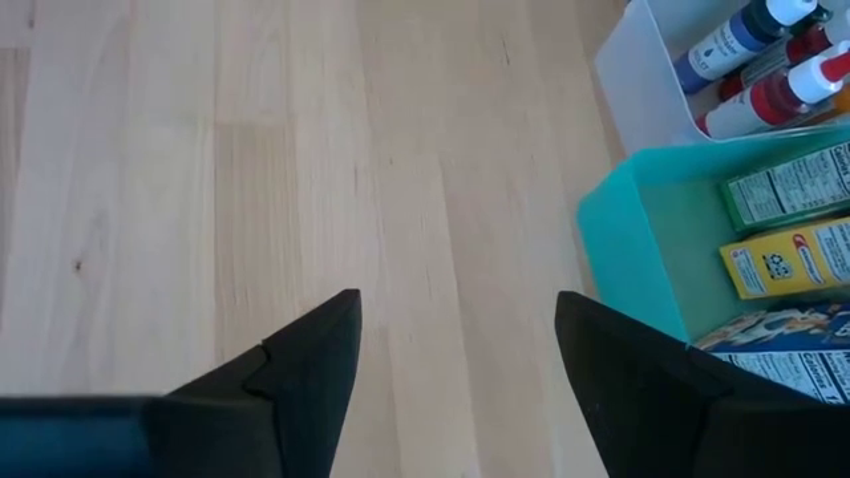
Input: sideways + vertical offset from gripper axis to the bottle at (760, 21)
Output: right 23.2 cm, then up 9.2 cm
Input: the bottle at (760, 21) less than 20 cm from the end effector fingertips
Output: no
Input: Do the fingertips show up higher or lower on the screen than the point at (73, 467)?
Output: higher
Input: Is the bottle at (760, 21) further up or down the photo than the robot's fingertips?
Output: up
